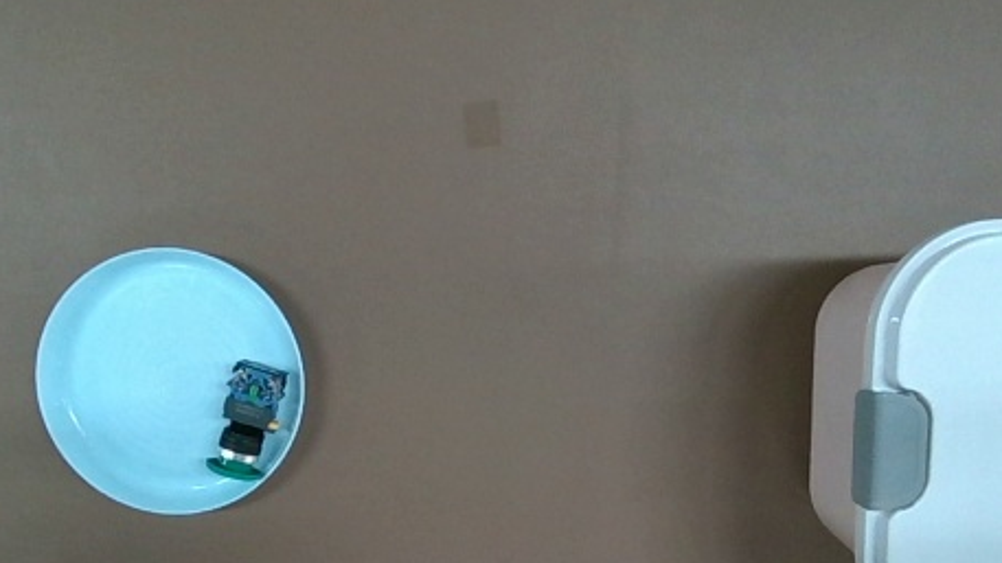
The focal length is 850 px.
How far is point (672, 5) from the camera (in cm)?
56.0
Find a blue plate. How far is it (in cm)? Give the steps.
Pixel: (147, 336)
Opposite edges: (78, 473), (261, 290)
Span in pixels = √((261 − 78)² + (473 − 290)²) = 259 px
Physical span ≈ 18.2 cm
Distance = focal length × physical span ÷ span in pixels = 850 × 18.2 ÷ 259 = 59.7 cm
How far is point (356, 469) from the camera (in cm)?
60.8
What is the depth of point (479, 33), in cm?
56.3
